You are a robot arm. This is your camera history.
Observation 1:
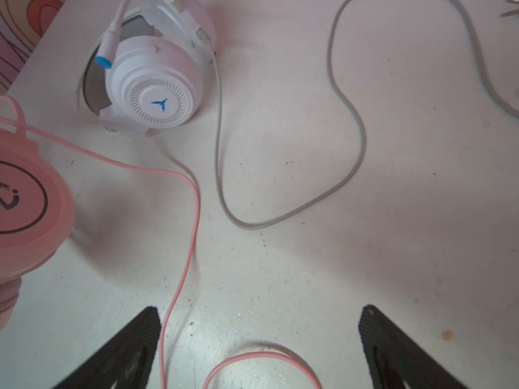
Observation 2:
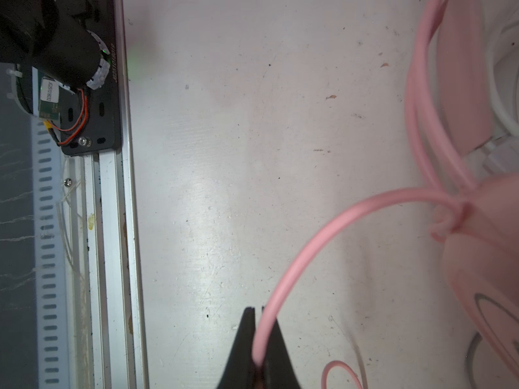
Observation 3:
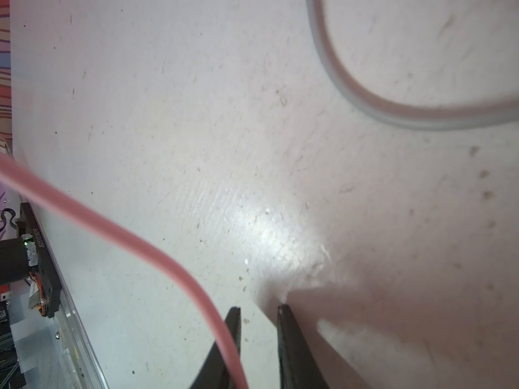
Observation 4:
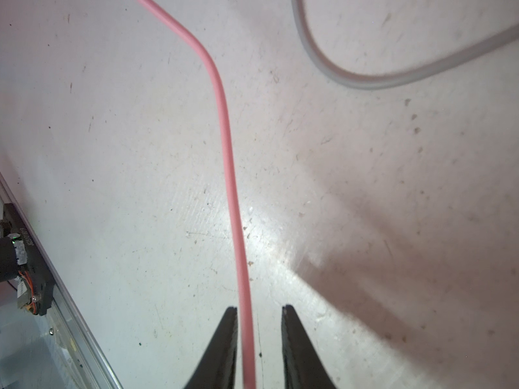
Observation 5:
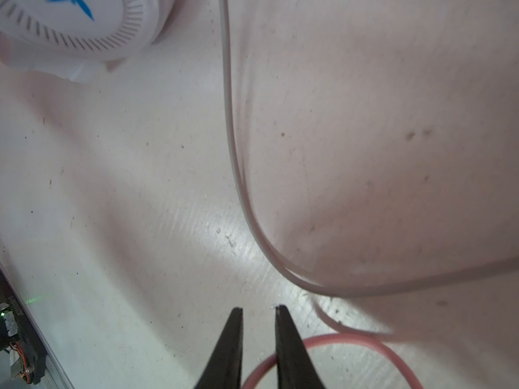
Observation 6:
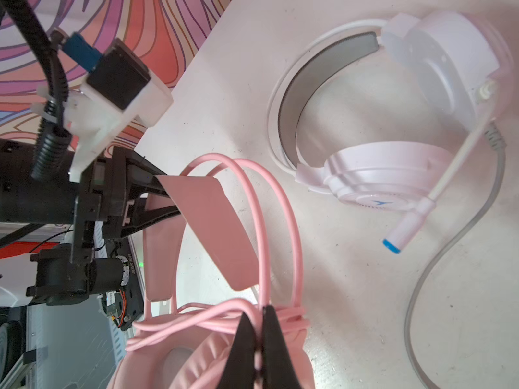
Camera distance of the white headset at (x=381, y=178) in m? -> Roughly 0.159 metres.
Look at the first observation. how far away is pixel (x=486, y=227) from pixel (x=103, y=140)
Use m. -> It's about 0.458 metres.
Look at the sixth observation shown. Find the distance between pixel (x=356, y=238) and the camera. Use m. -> Close to 0.244 metres.
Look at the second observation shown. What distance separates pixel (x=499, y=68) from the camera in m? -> It's roughly 0.222 metres from the lens.
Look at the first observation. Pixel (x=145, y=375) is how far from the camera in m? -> 0.081 metres or so.
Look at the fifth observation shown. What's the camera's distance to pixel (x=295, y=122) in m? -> Looks like 0.106 metres.
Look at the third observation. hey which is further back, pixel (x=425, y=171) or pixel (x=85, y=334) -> My answer is pixel (x=85, y=334).
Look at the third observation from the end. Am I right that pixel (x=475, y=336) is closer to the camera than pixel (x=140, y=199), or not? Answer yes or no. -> Yes.
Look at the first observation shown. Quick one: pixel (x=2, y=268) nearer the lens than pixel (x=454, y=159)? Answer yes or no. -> Yes.
